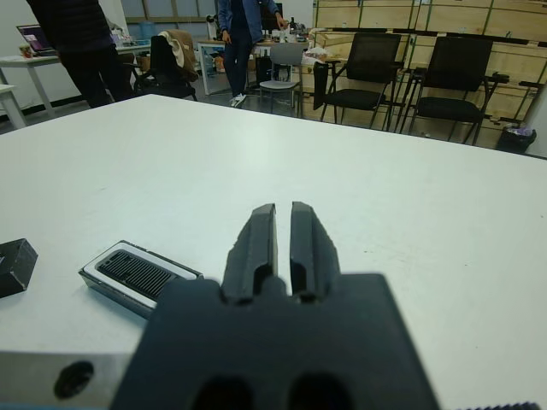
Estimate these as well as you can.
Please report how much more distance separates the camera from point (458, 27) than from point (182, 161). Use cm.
156 centimetres
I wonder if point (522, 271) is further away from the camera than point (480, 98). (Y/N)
N
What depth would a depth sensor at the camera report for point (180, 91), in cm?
220 centimetres
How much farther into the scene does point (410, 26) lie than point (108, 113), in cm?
155 centimetres
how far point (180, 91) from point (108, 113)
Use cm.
174 centimetres
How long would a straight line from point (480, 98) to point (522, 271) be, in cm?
260 centimetres
